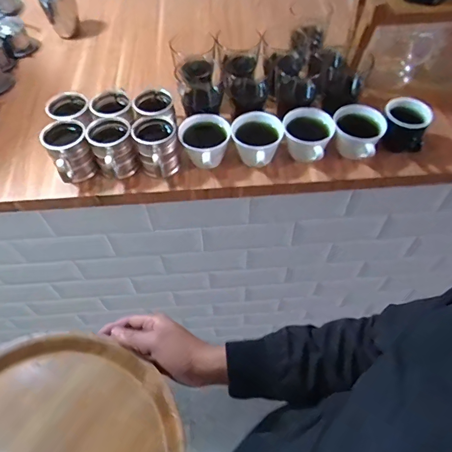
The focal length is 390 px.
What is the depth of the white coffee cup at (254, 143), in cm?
71.3
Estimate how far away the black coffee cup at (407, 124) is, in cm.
71.4
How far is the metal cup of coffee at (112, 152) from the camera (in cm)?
69.1
